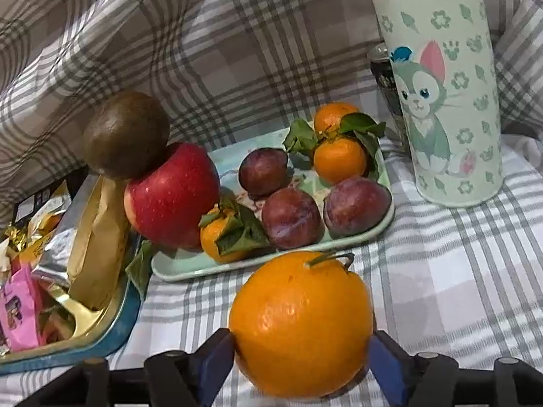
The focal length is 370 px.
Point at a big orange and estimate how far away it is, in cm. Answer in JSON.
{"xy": [301, 320], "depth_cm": 12.9}
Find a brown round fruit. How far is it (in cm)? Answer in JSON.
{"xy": [126, 132], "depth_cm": 20.8}
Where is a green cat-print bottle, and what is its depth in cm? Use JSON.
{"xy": [440, 73], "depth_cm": 17.1}
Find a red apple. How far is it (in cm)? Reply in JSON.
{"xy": [173, 194], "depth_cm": 23.2}
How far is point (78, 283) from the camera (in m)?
0.23
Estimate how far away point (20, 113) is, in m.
0.23
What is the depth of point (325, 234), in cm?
23.5
